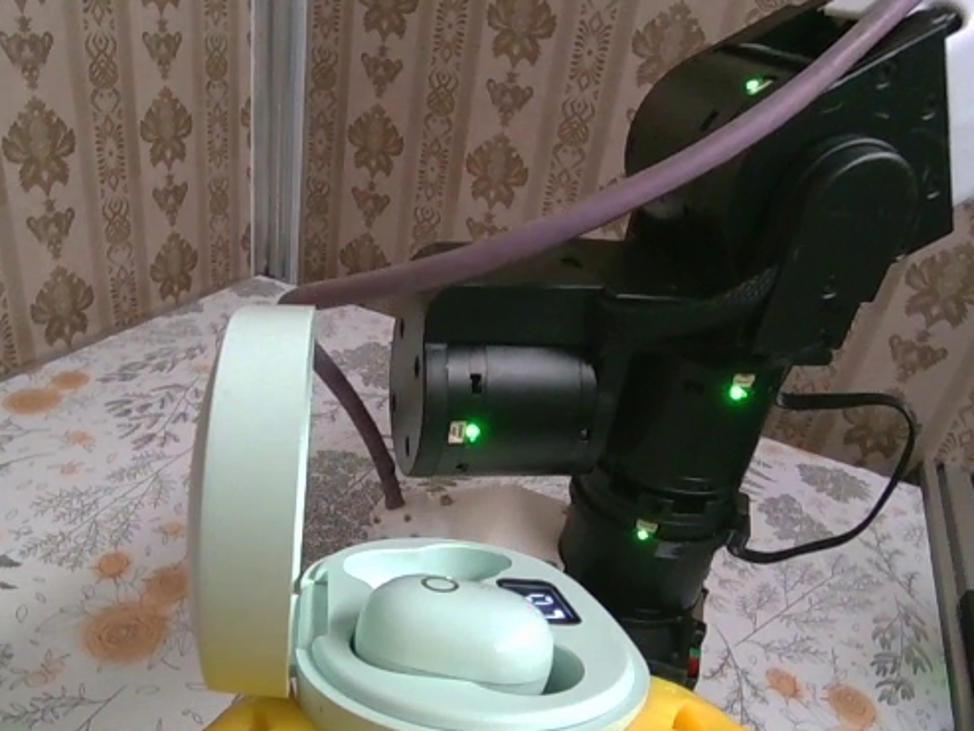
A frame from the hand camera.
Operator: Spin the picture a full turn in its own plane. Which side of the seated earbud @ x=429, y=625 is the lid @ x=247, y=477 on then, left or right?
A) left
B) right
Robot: A) left
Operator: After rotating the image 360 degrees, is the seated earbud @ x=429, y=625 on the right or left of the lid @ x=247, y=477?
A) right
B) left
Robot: A) right
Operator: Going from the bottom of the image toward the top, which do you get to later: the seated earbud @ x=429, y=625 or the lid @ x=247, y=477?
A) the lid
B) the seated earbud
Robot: A) the lid
